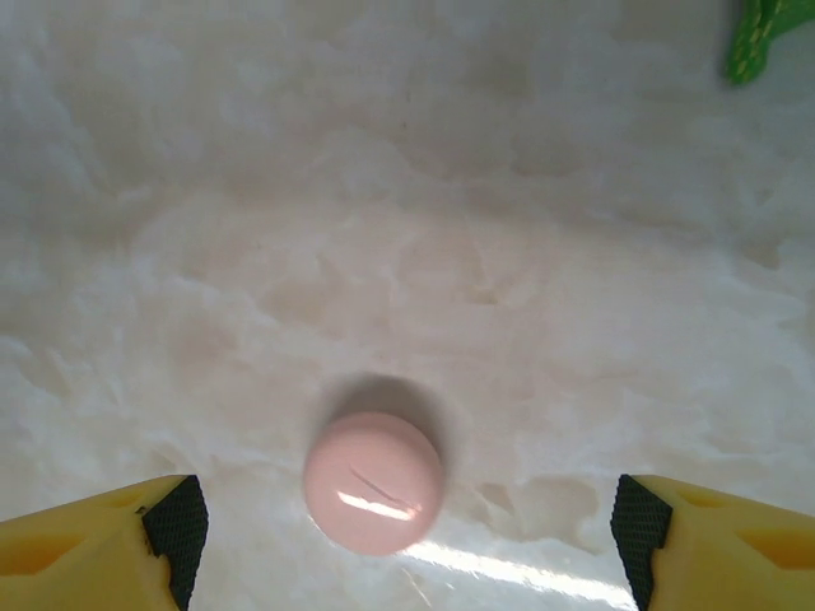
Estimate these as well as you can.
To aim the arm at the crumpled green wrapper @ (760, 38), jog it 10 cm right and 8 cm up.
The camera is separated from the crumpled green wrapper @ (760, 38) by 14 cm.
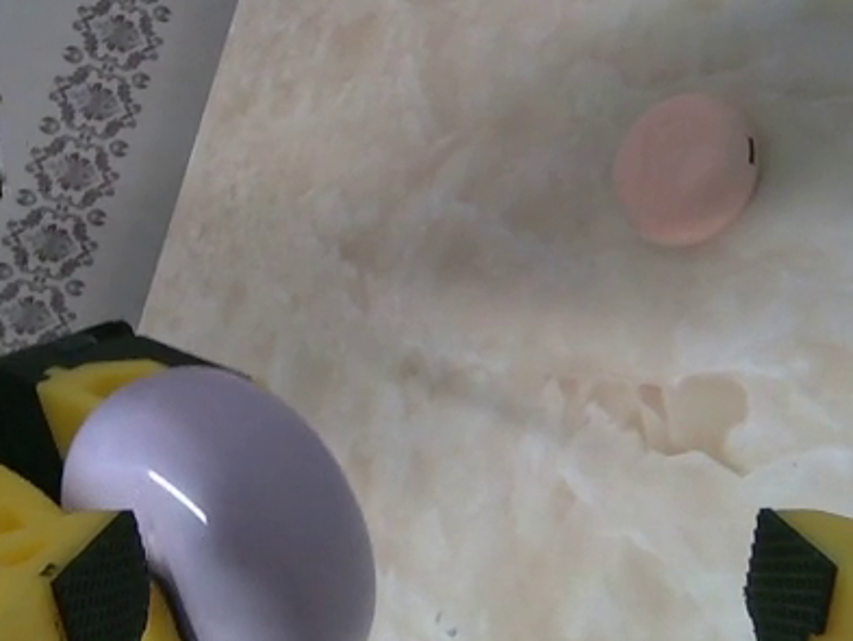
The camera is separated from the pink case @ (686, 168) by 26 cm.
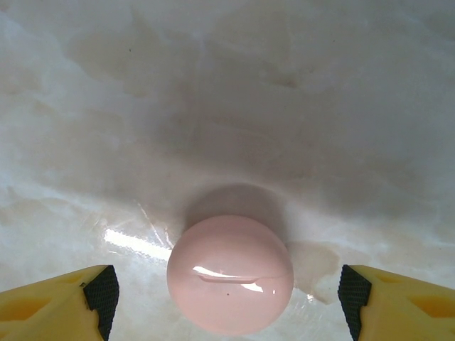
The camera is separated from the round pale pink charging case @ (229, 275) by 10 cm.
